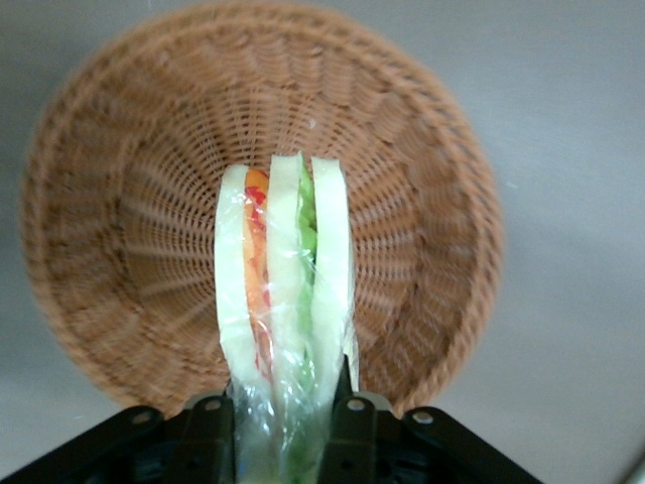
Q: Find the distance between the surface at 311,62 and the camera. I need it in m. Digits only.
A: 0.220
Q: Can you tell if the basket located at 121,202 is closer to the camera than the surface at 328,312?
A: no
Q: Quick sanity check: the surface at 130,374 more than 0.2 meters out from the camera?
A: yes
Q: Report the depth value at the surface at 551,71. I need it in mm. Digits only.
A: 252
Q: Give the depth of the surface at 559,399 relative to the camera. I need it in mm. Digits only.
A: 332
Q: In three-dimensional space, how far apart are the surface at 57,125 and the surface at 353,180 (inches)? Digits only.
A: 6.9
